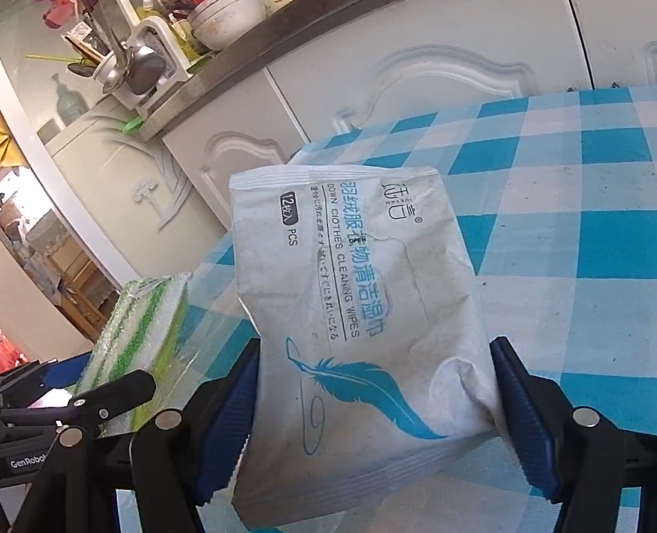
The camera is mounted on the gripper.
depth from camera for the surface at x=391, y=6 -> About 0.338 metres
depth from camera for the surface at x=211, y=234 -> About 0.968 metres
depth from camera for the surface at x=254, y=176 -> About 0.141 metres
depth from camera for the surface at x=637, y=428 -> About 0.094 metres
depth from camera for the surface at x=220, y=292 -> About 0.339 metres
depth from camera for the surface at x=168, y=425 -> About 0.075 metres
